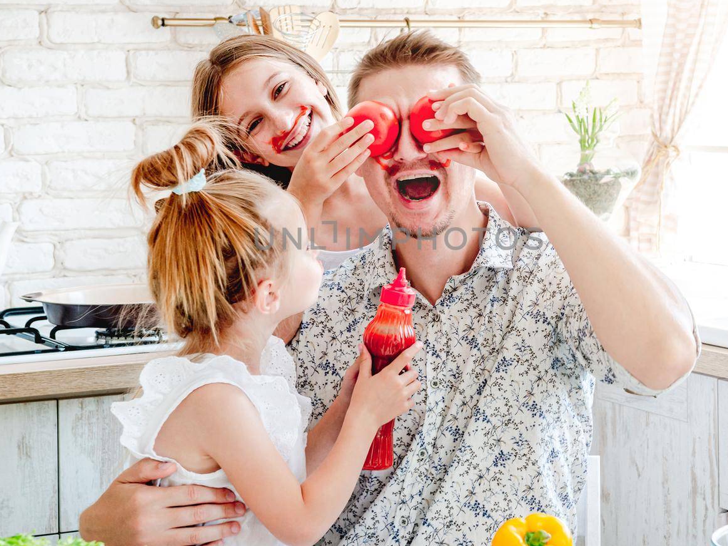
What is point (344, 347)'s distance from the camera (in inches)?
67.7

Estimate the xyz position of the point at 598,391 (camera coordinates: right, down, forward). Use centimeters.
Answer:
(55, 28, 238)

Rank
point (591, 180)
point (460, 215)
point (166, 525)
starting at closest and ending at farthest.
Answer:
point (166, 525), point (460, 215), point (591, 180)

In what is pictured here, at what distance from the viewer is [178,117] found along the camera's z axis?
9.24 ft

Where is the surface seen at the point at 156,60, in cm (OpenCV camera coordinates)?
(-57, -59, 277)

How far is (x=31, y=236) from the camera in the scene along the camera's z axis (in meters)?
2.74

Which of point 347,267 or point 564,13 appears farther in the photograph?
point 564,13

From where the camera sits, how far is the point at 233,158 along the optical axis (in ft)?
5.77

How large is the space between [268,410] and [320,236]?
773 millimetres

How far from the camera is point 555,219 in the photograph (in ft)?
4.56

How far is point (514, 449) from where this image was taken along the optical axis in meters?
1.55

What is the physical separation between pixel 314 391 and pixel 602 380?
493 millimetres

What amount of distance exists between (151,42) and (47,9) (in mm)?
281

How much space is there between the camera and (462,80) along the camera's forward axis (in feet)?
5.66

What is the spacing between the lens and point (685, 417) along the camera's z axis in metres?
2.11

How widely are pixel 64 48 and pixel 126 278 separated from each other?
0.64 m

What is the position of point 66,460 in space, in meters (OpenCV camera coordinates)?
(-0.60, 0.38, 2.06)

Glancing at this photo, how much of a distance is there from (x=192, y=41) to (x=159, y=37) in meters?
0.09

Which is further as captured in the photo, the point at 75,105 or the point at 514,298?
the point at 75,105

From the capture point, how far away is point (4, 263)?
8.21 ft

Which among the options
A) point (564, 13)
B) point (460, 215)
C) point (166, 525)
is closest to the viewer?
point (166, 525)

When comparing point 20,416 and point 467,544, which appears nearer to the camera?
point 467,544

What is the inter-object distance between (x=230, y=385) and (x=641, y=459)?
3.90ft
